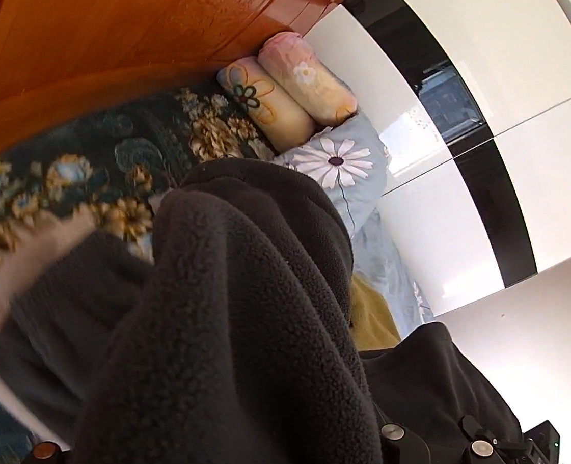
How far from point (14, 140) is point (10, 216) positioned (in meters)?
0.141

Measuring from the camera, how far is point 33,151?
39.0 cm

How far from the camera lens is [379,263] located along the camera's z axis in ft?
4.117

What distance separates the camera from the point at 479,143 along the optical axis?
1563 mm

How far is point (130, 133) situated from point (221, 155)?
26.0 cm

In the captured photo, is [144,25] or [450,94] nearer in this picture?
[144,25]

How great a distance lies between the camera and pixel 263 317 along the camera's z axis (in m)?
0.072

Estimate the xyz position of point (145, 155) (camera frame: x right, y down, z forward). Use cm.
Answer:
(-28.0, -16.7, 58.7)

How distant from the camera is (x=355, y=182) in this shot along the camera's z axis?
0.897 m

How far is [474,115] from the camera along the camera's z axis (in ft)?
4.918

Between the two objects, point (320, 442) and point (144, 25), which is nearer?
point (320, 442)

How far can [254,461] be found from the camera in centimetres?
5.3

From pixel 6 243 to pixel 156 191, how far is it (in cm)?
30.4

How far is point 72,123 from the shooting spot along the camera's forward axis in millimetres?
477

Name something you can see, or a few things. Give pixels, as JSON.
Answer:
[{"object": "headboard", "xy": [111, 31]}, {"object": "fleece", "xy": [234, 336]}]

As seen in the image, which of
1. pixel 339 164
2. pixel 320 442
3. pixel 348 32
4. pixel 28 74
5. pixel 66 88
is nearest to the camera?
pixel 320 442

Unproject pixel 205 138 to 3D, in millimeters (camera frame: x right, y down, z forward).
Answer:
(-200, -248, 771)

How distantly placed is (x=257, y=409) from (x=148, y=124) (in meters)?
0.706
